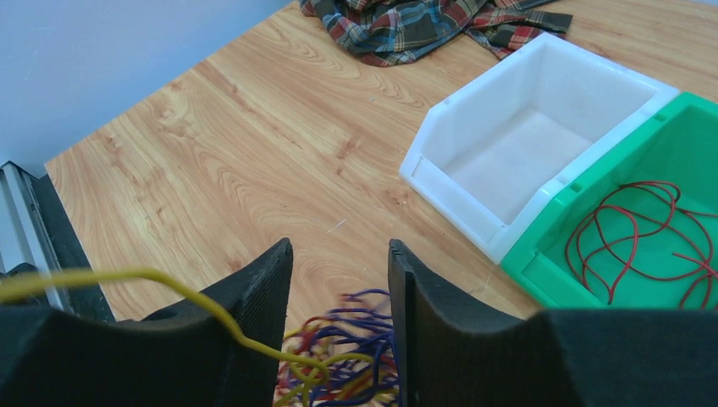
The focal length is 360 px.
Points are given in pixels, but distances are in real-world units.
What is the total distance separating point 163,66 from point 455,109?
48.4cm

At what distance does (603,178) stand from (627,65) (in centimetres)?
23.8

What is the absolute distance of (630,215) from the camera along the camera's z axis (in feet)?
0.932

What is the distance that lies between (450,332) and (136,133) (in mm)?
548

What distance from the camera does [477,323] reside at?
0.067 meters

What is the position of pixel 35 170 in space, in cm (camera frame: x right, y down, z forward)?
(-47.3, -4.6, 53.1)

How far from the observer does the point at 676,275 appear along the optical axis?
270 mm

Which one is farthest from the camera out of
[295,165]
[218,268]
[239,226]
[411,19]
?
[411,19]

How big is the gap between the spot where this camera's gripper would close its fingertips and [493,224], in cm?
16.8

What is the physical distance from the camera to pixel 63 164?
48.7 centimetres

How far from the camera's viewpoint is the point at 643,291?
26.9 cm

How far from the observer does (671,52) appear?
1.290ft

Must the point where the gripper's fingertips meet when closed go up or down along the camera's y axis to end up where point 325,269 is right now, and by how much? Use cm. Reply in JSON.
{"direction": "down", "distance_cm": 4.2}

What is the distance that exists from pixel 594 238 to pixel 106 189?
526 millimetres

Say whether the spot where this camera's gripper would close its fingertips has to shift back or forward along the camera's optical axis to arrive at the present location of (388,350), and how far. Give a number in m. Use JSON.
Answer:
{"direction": "forward", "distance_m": 0.124}

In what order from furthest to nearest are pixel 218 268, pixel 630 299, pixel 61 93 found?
pixel 61 93 → pixel 218 268 → pixel 630 299

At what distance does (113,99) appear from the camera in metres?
0.549

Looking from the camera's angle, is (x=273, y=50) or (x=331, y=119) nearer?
(x=331, y=119)

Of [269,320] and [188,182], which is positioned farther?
[188,182]

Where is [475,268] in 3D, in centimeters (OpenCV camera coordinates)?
(10.0, 5.6, 30.4)

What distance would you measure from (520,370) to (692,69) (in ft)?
1.622

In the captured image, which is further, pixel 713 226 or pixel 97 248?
pixel 97 248

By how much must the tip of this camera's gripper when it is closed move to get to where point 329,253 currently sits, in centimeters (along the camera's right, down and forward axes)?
(-1.8, 2.9, 18.8)

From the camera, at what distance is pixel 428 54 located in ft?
1.532

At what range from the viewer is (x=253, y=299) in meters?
0.092

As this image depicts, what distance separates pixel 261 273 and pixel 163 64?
0.588 m

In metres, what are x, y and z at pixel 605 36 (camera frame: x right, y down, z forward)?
(0.295, -0.194, 0.424)
